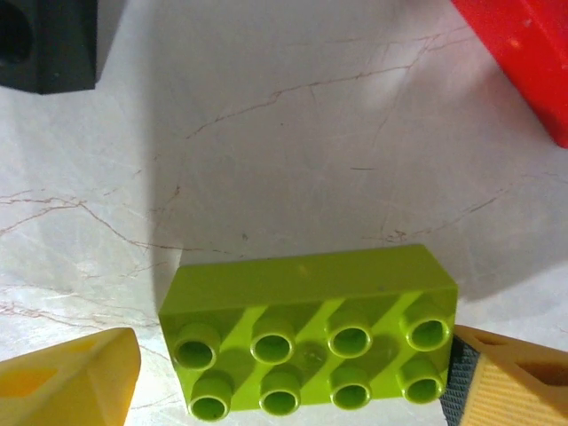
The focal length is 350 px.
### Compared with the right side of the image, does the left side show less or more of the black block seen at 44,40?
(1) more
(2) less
1

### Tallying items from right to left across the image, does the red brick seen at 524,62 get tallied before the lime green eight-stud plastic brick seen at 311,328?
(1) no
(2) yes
2

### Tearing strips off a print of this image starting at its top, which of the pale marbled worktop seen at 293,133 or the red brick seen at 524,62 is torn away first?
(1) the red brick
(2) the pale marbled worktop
1

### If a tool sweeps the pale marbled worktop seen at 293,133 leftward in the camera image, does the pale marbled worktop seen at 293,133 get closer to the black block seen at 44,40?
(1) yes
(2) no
1

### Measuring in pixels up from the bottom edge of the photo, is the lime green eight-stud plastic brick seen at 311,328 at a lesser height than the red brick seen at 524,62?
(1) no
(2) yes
2

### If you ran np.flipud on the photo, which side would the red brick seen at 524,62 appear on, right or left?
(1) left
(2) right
2

